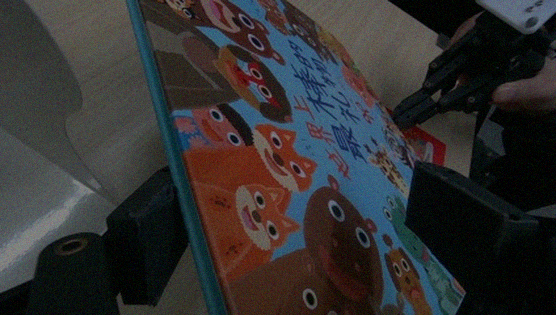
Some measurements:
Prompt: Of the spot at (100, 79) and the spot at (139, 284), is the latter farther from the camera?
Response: nope

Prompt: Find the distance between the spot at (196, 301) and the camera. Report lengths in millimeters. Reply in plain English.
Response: The spot at (196, 301) sits 189 millimetres from the camera.

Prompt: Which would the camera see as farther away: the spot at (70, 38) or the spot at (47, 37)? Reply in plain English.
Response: Between the spot at (47, 37) and the spot at (70, 38), the one that lies farther from the camera is the spot at (70, 38).

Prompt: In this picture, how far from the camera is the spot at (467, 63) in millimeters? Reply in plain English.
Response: In this image, the depth of the spot at (467, 63) is roughly 280 millimetres.

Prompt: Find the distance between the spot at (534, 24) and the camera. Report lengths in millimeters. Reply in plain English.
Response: Measured from the camera, the spot at (534, 24) is 211 millimetres away.

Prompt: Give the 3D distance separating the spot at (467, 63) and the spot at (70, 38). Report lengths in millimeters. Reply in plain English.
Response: Straight-line distance, the spot at (467, 63) to the spot at (70, 38): 379 millimetres.

